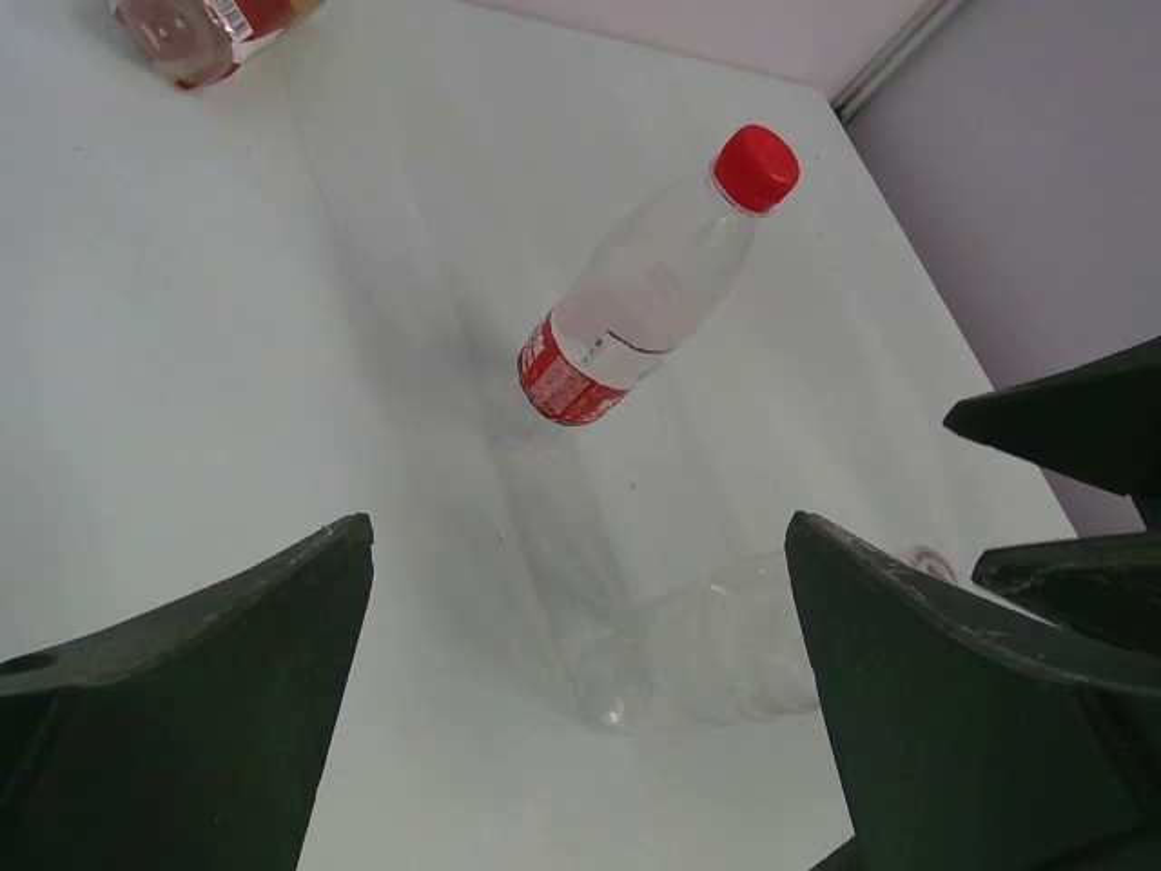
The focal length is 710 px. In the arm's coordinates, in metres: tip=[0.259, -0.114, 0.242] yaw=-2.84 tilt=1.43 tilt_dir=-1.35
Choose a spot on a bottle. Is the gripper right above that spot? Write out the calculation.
Bottle: at (655, 280)
Spot straight below the gripper: (350, 705)
Offset right in the image ~ 0.077 m
Offset up in the image ~ 0.163 m
Image right, in the arm's axes = (cos(yaw), sin(yaw)) = (cos(-2.84), sin(-2.84)) = (-0.955, -0.297)
Image up, in the arm's axes = (-sin(yaw), cos(yaw)) = (0.297, -0.955)
Move = offset right * image right + offset up * image up = 0.077 * (-0.955, -0.297) + 0.163 * (0.297, -0.955) = (-0.025, -0.179) m
Target = tip + move = (0.259, -0.114) + (-0.025, -0.179) = (0.234, -0.293) m
Length of the move = sqrt((-0.025)**2 + (-0.179)**2) = 0.181 m
Lined up (within 0.02 m)? 0.181 >= 0.02, so no
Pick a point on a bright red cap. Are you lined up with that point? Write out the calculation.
Bright red cap: at (755, 171)
Spot straight below the gripper: (350, 705)
Offset right in the image ~ 0.084 m
Offset up in the image ~ 0.171 m
Image right, in the arm's axes = (cos(yaw), sin(yaw)) = (cos(-2.84), sin(-2.84)) = (-0.955, -0.297)
Image up, in the arm's axes = (-sin(yaw), cos(yaw)) = (0.297, -0.955)
Move = offset right * image right + offset up * image up = 0.084 * (-0.955, -0.297) + 0.171 * (0.297, -0.955) = (-0.029, -0.188) m
Target = tip + move = (0.259, -0.114) + (-0.029, -0.188) = (0.230, -0.302) m
Length of the move = sqrt((-0.029)**2 + (-0.188)**2) = 0.190 m
Lined up (within 0.02 m)? 0.190 >= 0.02, so no
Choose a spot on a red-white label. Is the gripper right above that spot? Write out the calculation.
Red-white label: at (574, 400)
Spot straight below the gripper: (350, 705)
Offset right in the image ~ 0.084 m
Offset up in the image ~ 0.158 m
Image right, in the arm's axes = (cos(yaw), sin(yaw)) = (cos(-2.84), sin(-2.84)) = (-0.955, -0.297)
Image up, in the arm's axes = (-sin(yaw), cos(yaw)) = (0.297, -0.955)
Move = offset right * image right + offset up * image up = 0.084 * (-0.955, -0.297) + 0.158 * (0.297, -0.955) = (-0.033, -0.176) m
Target = tip + move = (0.259, -0.114) + (-0.033, -0.176) = (0.226, -0.290) m
Length of the move = sqrt((-0.033)**2 + (-0.176)**2) = 0.179 m
Lined up (within 0.02 m)? 0.179 >= 0.02, so no
